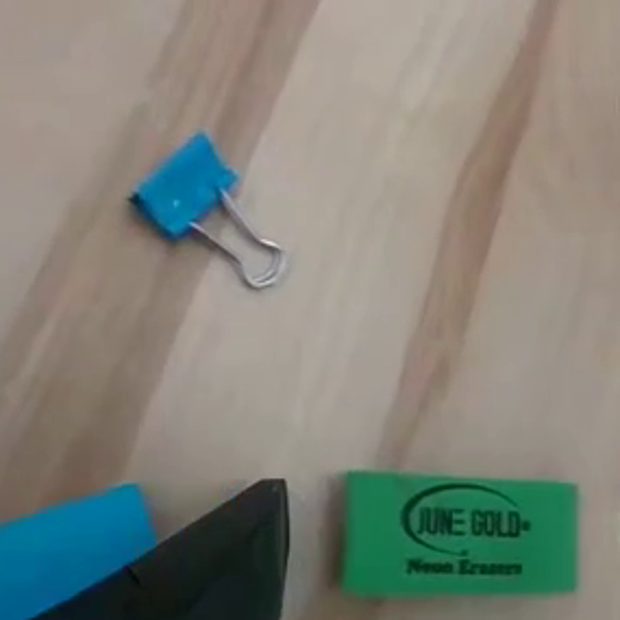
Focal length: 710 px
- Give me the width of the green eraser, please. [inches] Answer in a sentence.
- That'd be about 0.7 inches.
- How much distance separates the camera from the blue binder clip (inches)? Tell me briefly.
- Approximately 4.4 inches.
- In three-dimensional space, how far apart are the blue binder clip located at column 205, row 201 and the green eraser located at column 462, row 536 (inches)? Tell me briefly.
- Straight line: 2.7 inches.
